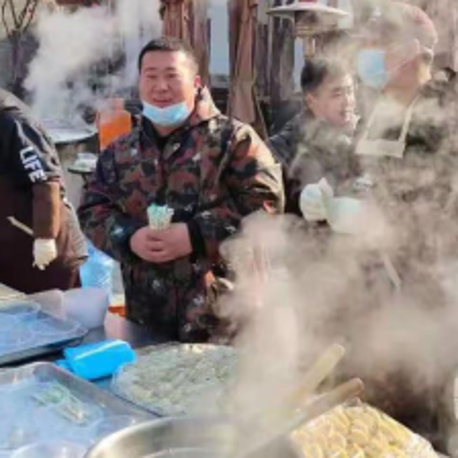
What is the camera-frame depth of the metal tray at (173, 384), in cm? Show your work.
Edge pixels: (110, 381), (234, 376)
Physical span across the line of sight ≈ 36.3 cm
Span in the image = sqrt((234 - 110)^2 + (381 - 376)^2) = 124 px
Focal length ≈ 750 px
Distance = focal length * physical span / span in the image = 750 * 36.3 / 124 = 219.6 cm
